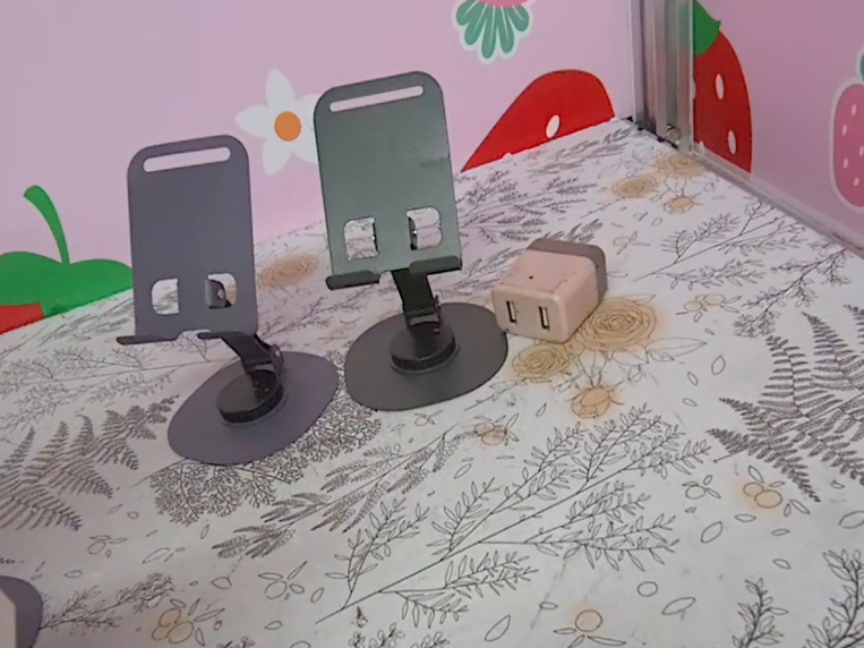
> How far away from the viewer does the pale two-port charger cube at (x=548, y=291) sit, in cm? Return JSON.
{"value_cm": 35.1}
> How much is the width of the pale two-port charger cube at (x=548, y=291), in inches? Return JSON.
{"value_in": 1.7}
